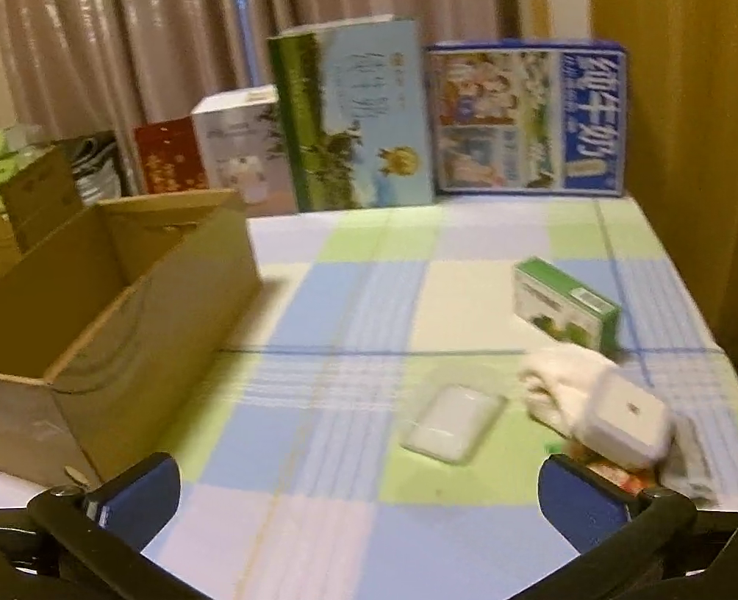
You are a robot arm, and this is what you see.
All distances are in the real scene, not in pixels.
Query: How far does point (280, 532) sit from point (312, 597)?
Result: 0.061 m
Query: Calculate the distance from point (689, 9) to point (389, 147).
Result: 0.540 m
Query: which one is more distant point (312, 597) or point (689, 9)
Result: point (689, 9)
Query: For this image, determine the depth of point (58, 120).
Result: 1.820 m
